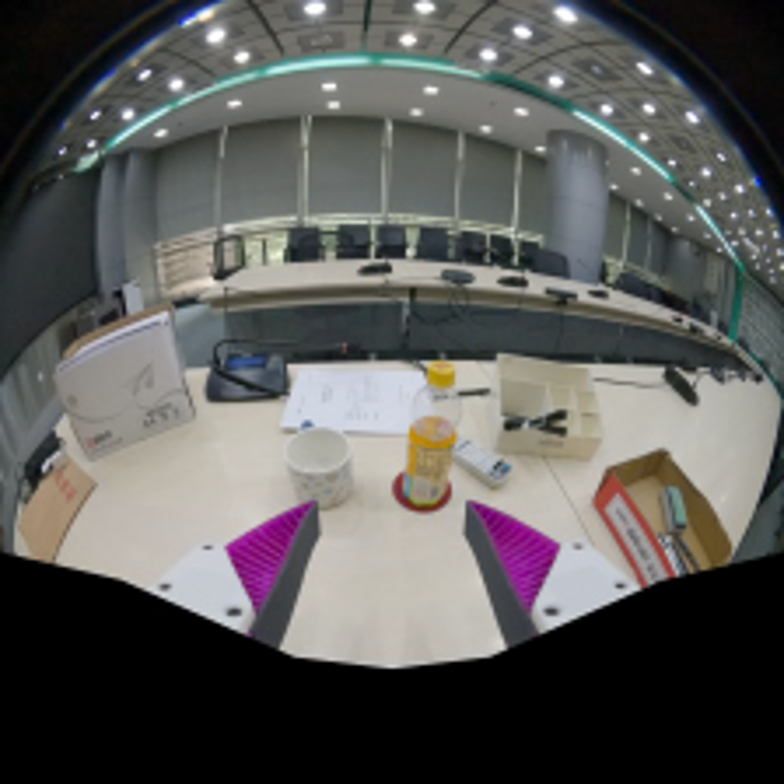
If a hand at the photo's centre retreats from the white box at (526, 386), does it go right or left?
left

Dragging a cursor across the photo from the left edge to the right edge, which would it pass first, the small bottle at (435, 407) or the white cup?
the white cup

To approach the white box at (526, 386), should a gripper at the image's centre head right or left in the picture?
right

